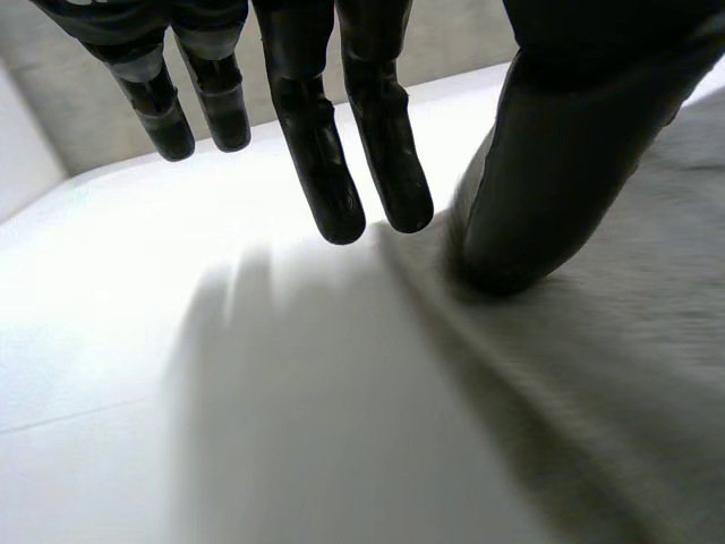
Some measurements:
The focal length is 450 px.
(1) What's the depth to the spot at <259, 50>? Round it.
Solution: 59 centimetres
(2) Between the spot at <60, 194> and the spot at <259, 50>, how far is it? Round it.
Solution: 31 centimetres
(3) Could you work out the distance between the spot at <54, 176> and the spot at <20, 102>? Round it.
Solution: 10 centimetres
(4) Need depth of the spot at <20, 102> from the camera. Round it.
Solution: 56 centimetres
(5) Quick one: depth of the spot at <505, 62>? Round it.
Solution: 64 centimetres
(6) distance from camera to the spot at <54, 176>? Round it.
Solution: 58 centimetres
(7) Calculate the distance from the spot at <505, 62> to the spot at <100, 186>. Round it.
Solution: 56 centimetres
(8) Range to the spot at <60, 194>? Round it.
Solution: 52 centimetres
